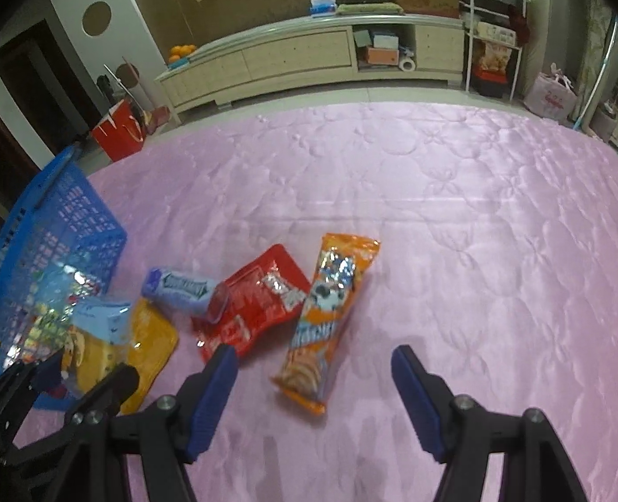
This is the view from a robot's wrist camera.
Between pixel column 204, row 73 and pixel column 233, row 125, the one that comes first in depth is pixel column 233, row 125.
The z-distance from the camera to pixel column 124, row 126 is 1.240 metres.
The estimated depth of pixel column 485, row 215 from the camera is 0.180 metres.
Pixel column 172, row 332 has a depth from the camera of 0.177 metres.
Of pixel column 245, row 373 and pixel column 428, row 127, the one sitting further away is pixel column 428, row 127.
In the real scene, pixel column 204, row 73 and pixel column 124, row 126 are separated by 0.588 metres, point to point.
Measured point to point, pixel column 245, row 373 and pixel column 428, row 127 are 0.290 metres apart.
